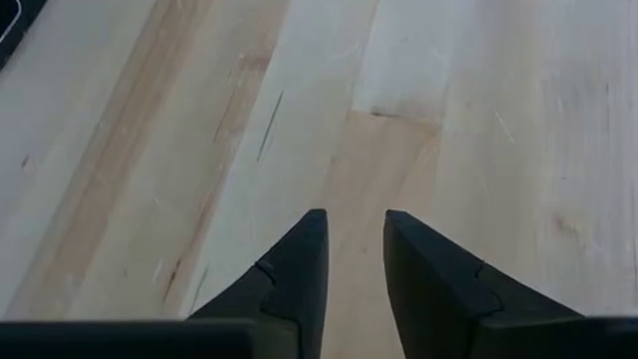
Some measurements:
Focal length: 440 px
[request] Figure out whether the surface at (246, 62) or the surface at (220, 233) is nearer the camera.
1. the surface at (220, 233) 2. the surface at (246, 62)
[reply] 1.
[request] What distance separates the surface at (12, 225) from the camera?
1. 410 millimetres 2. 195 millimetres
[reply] 2.
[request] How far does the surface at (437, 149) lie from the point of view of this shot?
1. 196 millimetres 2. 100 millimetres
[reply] 1.
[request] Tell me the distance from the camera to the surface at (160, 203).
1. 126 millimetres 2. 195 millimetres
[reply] 2.
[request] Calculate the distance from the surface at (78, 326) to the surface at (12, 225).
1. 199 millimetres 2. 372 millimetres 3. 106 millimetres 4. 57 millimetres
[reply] 1.
